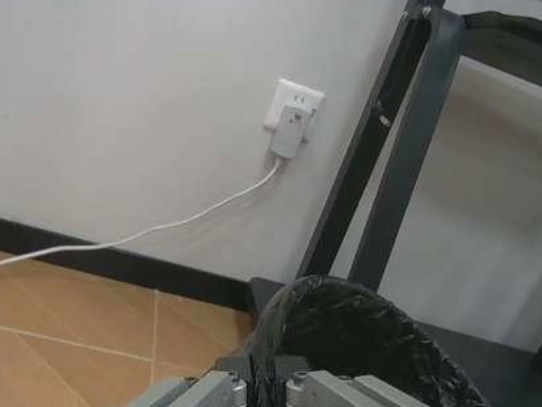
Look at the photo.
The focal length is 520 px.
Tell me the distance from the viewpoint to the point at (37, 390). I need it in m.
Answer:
Roughly 0.599 metres from the viewpoint.
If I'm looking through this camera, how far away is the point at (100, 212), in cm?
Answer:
I'd say 90.4 centimetres.
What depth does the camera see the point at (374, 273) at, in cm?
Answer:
Roughly 68.8 centimetres.
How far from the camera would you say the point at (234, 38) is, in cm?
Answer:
It's 86.0 centimetres away.
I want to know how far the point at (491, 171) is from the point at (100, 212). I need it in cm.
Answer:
Best guess: 73.1 centimetres.
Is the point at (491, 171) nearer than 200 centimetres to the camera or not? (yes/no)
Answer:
Yes.
